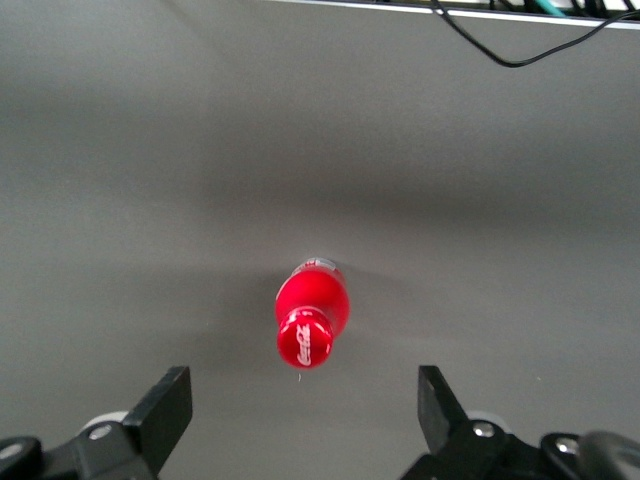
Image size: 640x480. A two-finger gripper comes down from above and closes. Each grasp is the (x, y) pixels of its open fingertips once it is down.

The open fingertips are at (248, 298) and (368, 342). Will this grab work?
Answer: Yes

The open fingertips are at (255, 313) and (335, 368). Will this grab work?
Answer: Yes

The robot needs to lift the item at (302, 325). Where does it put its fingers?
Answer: [[266, 306], [351, 324]]

